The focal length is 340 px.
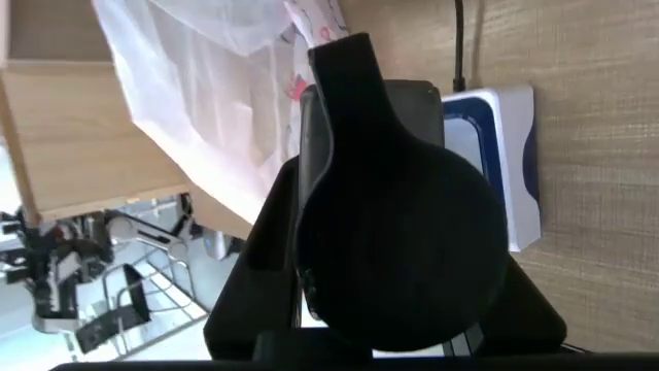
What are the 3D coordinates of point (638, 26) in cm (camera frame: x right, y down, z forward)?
(15.6, -7.9, 16.8)

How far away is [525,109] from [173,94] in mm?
328

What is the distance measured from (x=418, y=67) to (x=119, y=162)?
594mm

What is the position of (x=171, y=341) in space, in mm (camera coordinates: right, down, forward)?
(-1200, 1214, 2564)

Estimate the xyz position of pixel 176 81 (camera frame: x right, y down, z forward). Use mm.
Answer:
(-163, -109, 362)

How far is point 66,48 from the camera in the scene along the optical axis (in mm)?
526

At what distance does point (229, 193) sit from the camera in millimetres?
359

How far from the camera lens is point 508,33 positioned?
20.9 centimetres

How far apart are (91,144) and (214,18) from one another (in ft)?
1.246

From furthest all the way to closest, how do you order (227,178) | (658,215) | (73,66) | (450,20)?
(73,66) > (227,178) > (450,20) > (658,215)

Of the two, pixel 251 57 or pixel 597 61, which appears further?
pixel 251 57

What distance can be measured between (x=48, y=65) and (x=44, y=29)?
0.170ft

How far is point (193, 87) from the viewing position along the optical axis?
0.381 meters

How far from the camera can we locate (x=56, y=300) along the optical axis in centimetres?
129.9

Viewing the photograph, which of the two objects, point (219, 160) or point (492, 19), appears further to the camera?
point (219, 160)

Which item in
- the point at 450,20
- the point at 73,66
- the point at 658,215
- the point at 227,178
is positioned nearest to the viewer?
the point at 658,215

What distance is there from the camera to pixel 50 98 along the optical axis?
0.545 metres

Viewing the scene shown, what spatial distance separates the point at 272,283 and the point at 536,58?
20.9cm

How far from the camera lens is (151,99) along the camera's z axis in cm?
34.1

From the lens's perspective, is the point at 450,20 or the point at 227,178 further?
the point at 227,178

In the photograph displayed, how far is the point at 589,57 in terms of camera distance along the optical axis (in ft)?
0.603

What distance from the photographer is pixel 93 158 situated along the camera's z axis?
59.9 cm

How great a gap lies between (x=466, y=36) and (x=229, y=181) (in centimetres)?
25.6
